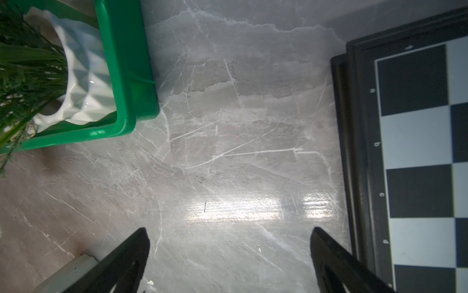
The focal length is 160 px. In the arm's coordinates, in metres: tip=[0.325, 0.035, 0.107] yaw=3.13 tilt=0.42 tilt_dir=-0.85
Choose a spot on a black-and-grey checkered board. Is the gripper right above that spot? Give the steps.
Black-and-grey checkered board: at (421, 77)
Going straight down, the gripper lands at: (254, 178)
Error right in the picture: about 0.110 m
Error up in the picture: about 0.088 m
Picture right, in the arm's axes = (cos(yaw), sin(yaw)) = (cos(3.13), sin(3.13)) = (-1.000, 0.012)
Picture up, in the arm's axes = (-sin(yaw), cos(yaw)) = (-0.012, -1.000)
Move = error right * picture right + error up * picture up = 0.110 * (-1.000, 0.012) + 0.088 * (-0.012, -1.000) = (-0.111, -0.087) m
Goal = tip + move = (0.325, 0.035) + (-0.111, -0.087) = (0.214, -0.052) m
Length of the move = sqrt((-0.111)^2 + (-0.087)^2) = 0.141 m
Lined up (within 0.02 m)? 0.141 >= 0.02, so no
